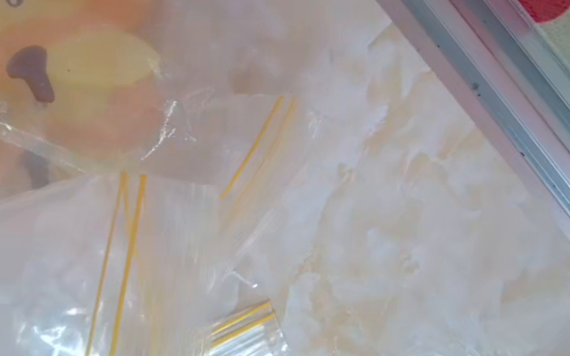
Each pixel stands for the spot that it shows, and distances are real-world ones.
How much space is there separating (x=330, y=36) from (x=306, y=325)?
0.133 metres

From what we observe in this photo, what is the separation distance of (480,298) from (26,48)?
0.831 ft

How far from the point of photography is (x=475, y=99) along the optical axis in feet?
0.856

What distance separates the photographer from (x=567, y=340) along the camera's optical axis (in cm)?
25.2

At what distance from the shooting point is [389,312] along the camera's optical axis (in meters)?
0.247

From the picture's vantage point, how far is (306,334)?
0.802ft

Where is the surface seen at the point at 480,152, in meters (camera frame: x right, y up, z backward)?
(0.091, 0.011, -0.255)

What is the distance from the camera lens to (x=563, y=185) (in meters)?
0.270

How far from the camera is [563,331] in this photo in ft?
0.826

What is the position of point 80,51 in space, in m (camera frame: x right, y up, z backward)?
(-0.106, 0.061, -0.244)

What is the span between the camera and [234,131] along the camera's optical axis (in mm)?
247

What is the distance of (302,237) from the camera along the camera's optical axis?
0.808ft

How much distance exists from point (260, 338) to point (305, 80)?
0.121 meters

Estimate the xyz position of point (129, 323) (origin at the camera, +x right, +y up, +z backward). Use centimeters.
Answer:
(-7.9, -6.8, -23.9)

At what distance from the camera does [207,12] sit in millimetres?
249

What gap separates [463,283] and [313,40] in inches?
5.13

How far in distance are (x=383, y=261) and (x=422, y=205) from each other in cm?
3.1

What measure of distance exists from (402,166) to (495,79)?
67 mm
